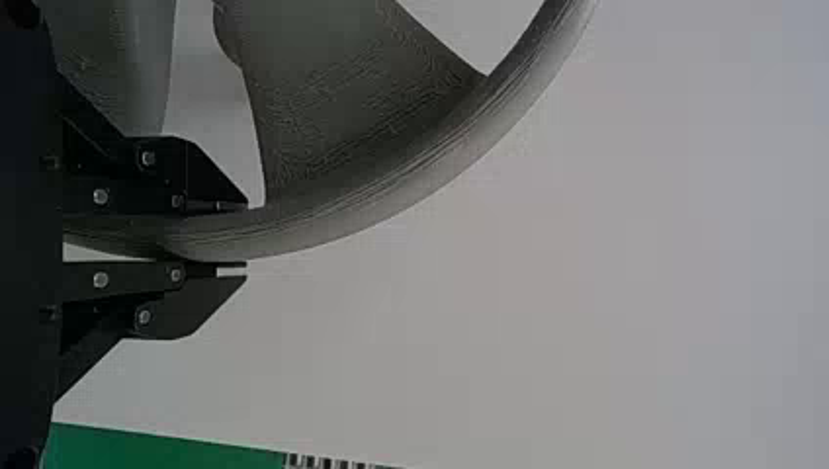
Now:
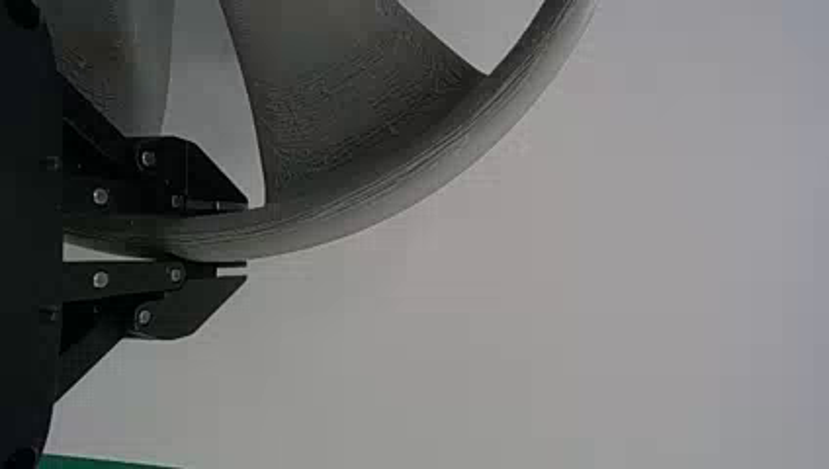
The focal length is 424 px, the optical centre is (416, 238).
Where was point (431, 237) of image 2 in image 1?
[408, 254]
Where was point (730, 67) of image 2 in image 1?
[658, 118]
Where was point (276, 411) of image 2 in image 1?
[279, 395]
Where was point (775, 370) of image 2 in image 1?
[690, 368]
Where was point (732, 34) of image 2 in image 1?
[660, 91]
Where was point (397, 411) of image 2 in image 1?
[379, 397]
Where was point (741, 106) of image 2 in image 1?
[667, 150]
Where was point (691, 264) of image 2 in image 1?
[623, 281]
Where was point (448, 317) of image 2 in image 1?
[422, 320]
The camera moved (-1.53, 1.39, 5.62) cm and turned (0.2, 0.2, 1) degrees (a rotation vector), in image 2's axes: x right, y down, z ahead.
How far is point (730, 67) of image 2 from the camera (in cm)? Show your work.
In image 1: (658, 118)
Lens distortion: small
Without the rotation = (658, 118) rotated by (-0.2, -0.2, -1) degrees = (654, 116)
Disparity in x = 654 - 730 = -76 px
Pixels from centre = 654 - 416 = 238 px
Depth = (focal length * move right - pixels from centre * move ahead) / disparity = (424 * (-1.53) - 238 * 5.62) / (-76) = (-648.72 - 1337.56) / (-76) = -1986.28 / (-76) = 26.1 cm
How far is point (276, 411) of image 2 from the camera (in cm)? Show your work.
In image 1: (279, 395)
Lens distortion: small
Without the rotation = (279, 395) rotated by (-0.2, -0.2, -1) degrees = (280, 399)
Disparity in y = 399 - 411 = -12 px
Pixels from centre = 399 - 238 = 161 px
Depth = (focal length * move down - pixels from centre * move ahead) / disparity = (424 * 1.39 - 161 * 5.62) / (-12) = (589.36 - 904.82) / (-12) = -315.46 / (-12) = 26.3 cm
